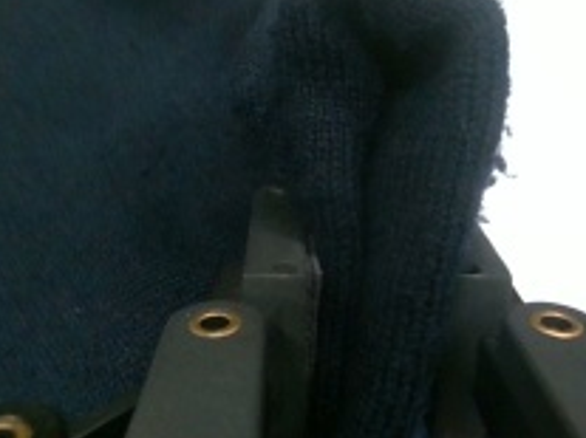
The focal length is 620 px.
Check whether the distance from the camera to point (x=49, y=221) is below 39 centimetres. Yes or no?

Yes.

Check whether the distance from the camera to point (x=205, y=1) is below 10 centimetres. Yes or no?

No.

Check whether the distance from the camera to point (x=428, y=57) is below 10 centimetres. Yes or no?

Yes.

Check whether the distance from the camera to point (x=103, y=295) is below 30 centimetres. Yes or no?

Yes.

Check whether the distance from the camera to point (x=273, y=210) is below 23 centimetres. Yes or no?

Yes.

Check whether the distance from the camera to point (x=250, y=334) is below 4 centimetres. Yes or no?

No.

